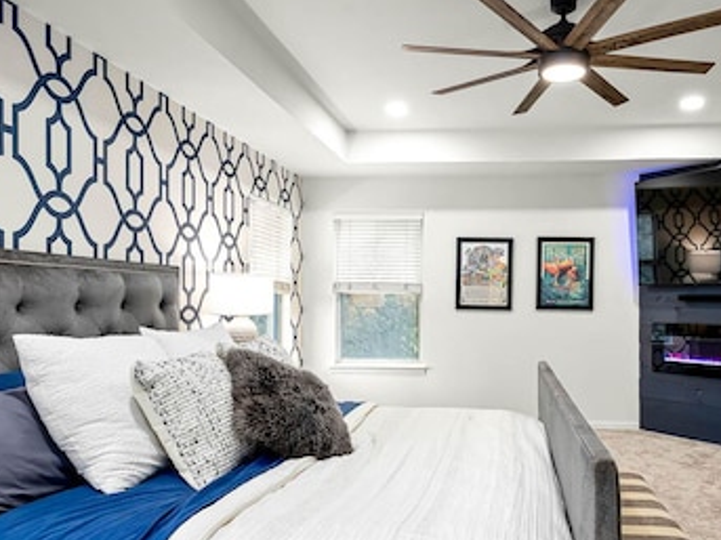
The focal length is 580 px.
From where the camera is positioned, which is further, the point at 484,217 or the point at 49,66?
the point at 484,217

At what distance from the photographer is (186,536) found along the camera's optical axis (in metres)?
1.37

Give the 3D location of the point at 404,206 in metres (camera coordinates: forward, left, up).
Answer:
(5.52, -0.45, 0.57)

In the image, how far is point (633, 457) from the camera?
13.0 feet

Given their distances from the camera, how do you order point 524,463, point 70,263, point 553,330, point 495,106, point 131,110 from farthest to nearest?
point 553,330, point 495,106, point 131,110, point 70,263, point 524,463

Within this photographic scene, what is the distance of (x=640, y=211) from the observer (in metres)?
4.86

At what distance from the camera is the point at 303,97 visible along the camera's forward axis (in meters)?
4.10

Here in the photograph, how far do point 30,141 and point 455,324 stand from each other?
3595 millimetres

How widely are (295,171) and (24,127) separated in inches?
117

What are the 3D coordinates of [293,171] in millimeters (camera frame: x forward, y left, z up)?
(5503, 539, 855)

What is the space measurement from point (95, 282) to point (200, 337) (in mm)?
510

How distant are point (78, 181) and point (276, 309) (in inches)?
97.4

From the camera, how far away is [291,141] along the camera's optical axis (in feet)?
14.6

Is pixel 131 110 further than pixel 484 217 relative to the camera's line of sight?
No

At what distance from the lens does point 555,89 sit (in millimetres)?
3802

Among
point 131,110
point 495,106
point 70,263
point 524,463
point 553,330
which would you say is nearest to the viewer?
point 524,463

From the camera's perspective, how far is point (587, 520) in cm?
115

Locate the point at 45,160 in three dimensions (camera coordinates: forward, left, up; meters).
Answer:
(2.74, 1.25, 0.43)

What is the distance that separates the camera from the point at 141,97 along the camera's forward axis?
3.41 metres

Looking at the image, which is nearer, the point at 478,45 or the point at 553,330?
the point at 478,45

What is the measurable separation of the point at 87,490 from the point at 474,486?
3.68 feet

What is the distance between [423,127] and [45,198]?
2.91 meters

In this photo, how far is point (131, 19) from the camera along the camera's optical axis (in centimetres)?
273
